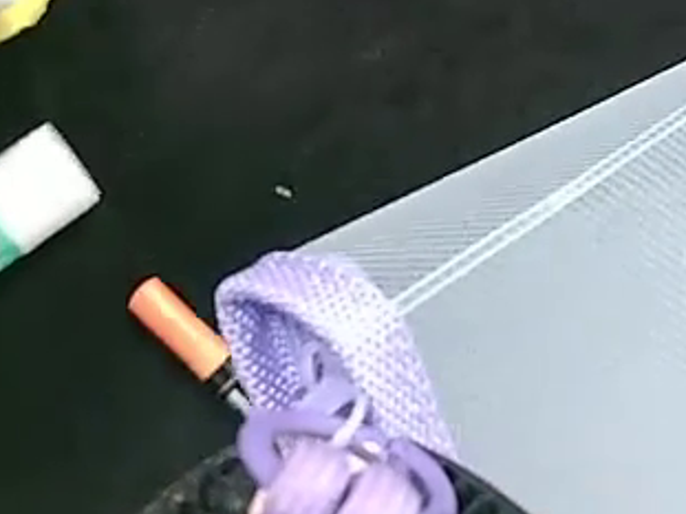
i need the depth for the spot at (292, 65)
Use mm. 250
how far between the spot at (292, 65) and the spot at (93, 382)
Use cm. 9.0
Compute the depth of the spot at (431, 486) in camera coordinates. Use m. 0.111
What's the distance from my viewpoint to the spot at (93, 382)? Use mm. 239
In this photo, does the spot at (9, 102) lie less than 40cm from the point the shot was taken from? yep
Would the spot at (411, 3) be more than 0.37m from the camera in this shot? nope
